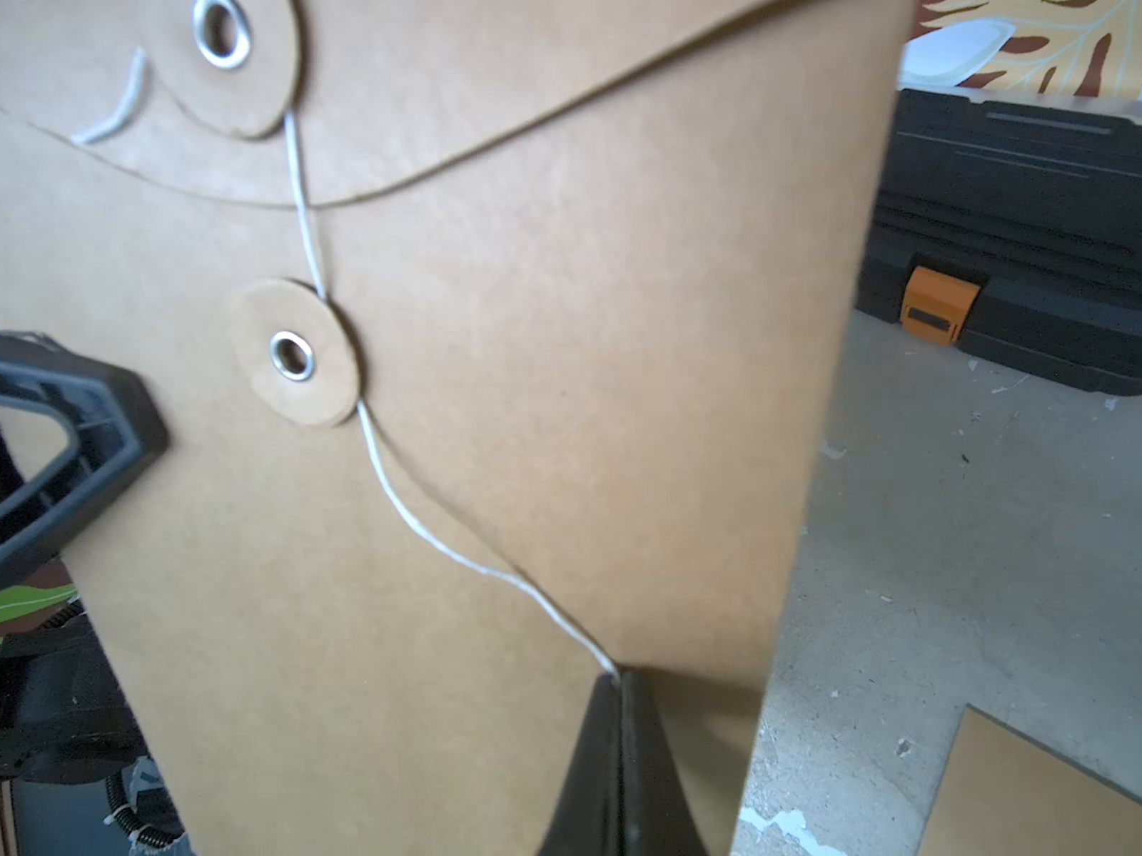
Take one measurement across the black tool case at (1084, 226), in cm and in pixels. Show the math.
Actual span ≈ 15.6 cm
Endpoints: (1064, 383), (1099, 115)
Span in pixels = √((1099 − 1064)² + (383 − 115)²) = 270 px
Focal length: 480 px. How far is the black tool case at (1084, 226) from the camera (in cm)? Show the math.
Depth = focal length × actual span / span in pixels = 480 × 15.6 / 270 = 27.7 cm
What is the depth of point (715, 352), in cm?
6.7
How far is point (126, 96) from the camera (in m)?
0.074
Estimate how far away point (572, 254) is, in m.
0.068
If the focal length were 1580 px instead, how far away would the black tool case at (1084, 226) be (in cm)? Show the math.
Depth = focal length × actual span / span in pixels = 1580 × 15.6 / 270 = 91.3 cm
